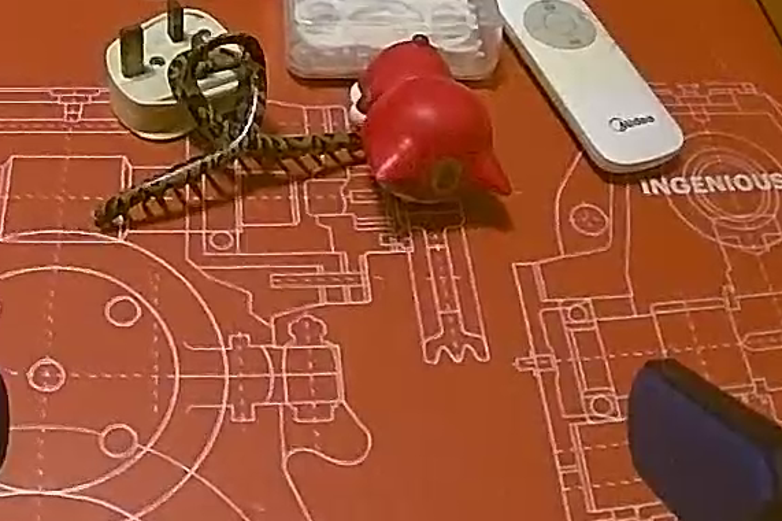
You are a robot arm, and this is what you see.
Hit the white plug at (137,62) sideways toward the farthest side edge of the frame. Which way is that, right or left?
right
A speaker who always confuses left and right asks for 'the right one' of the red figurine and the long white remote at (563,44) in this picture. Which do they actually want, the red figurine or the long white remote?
the red figurine
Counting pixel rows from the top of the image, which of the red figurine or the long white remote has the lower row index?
the long white remote
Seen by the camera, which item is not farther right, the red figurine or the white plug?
the white plug
